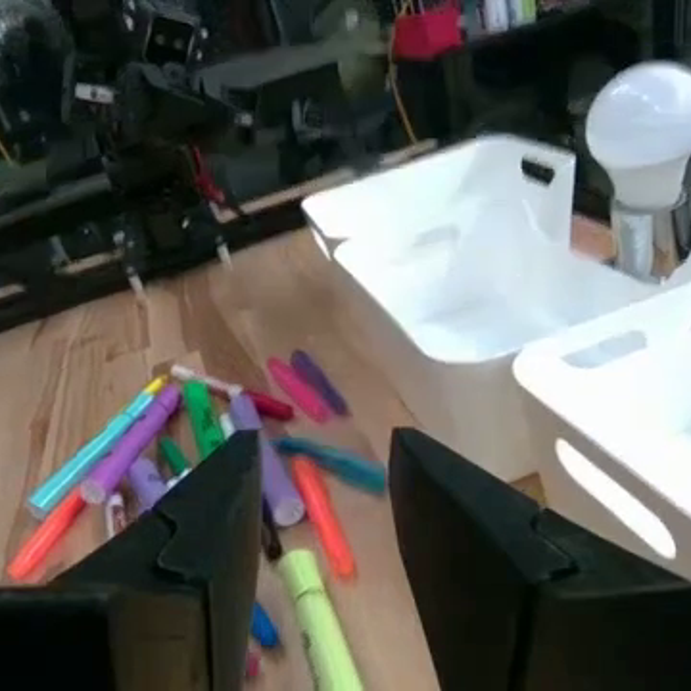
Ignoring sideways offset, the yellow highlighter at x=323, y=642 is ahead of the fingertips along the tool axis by 3.8 inches.
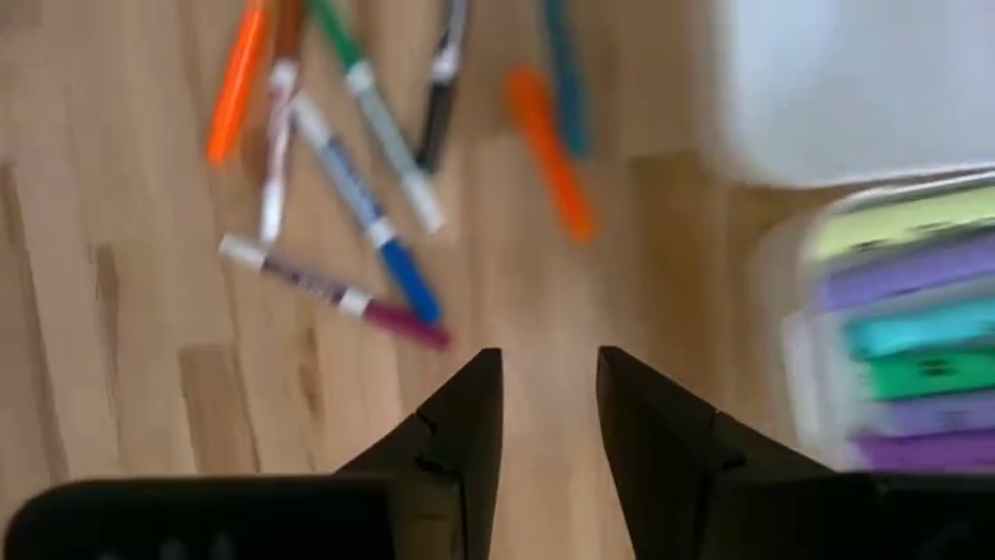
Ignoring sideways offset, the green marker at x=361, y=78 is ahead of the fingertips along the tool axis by 7.0 inches.
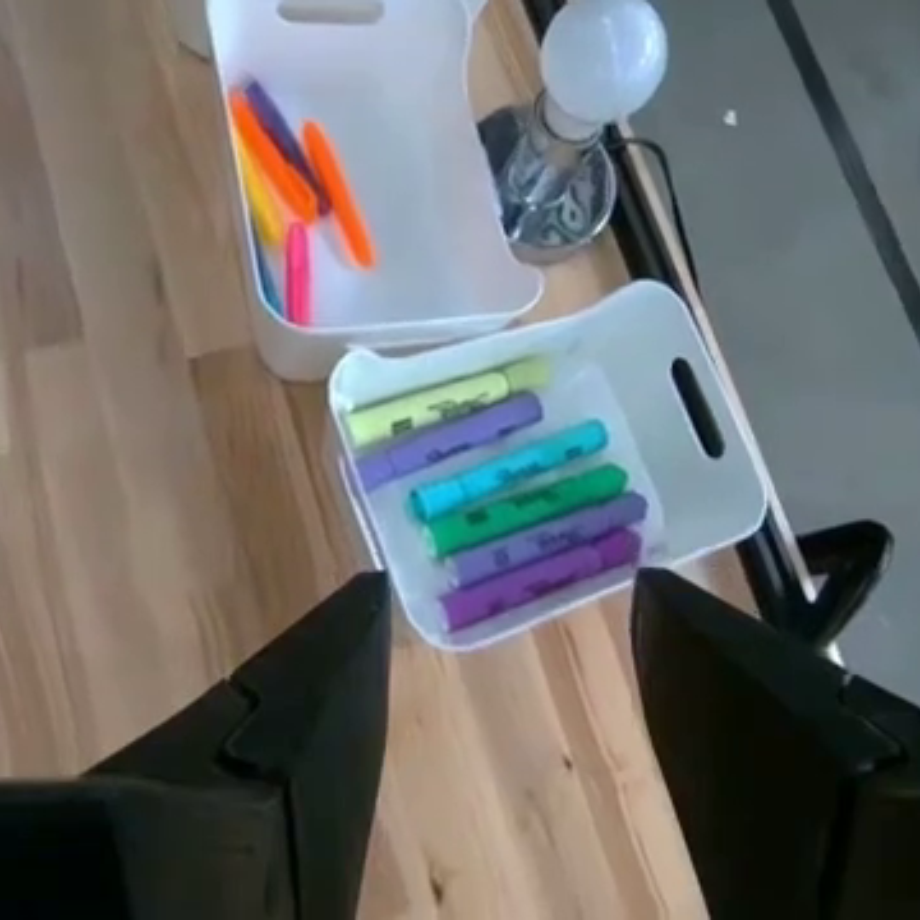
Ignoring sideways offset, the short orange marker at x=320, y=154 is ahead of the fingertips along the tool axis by 15.8 inches.
